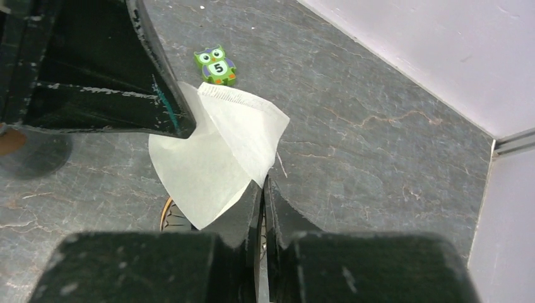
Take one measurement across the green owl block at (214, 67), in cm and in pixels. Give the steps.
Actual size ≈ 5.2 cm
Endpoints: (202, 73), (230, 61)
Size in the image = √((230 - 202)² + (73 - 61)²) = 30 px
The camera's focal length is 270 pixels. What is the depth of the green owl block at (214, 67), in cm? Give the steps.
Depth = focal length × actual size / size in the image = 270 × 5.2 / 30 = 46.8 cm
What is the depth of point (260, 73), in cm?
47.8
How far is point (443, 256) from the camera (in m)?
0.03
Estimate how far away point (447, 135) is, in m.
0.54
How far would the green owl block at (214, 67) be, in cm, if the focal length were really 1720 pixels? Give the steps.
Depth = focal length × actual size / size in the image = 1720 × 5.2 / 30 = 298.1 cm
